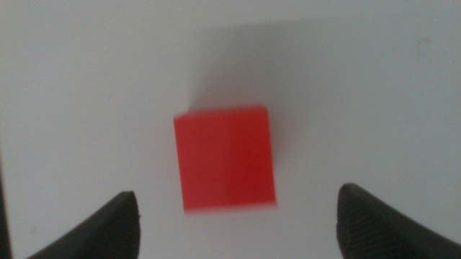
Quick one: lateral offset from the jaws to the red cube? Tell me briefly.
Maybe 0.7cm left.
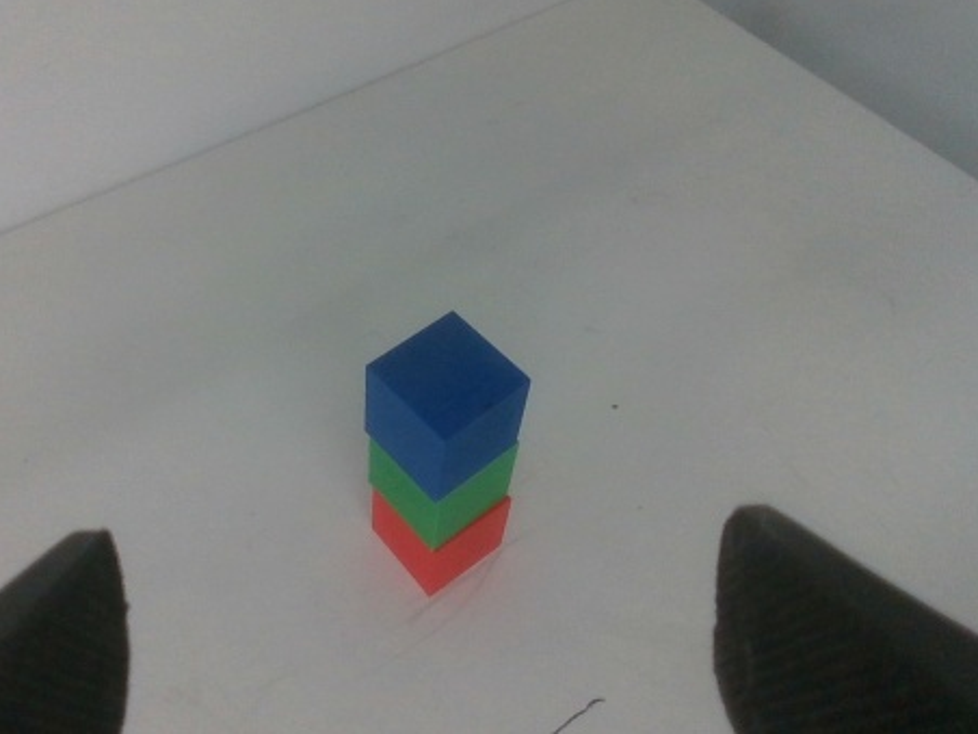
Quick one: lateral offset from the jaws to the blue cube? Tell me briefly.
Maybe 1.6cm right.
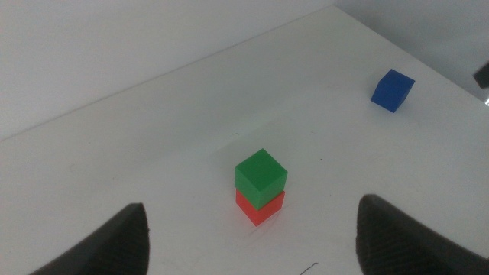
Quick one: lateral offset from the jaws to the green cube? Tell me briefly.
Maybe 1.8cm right.
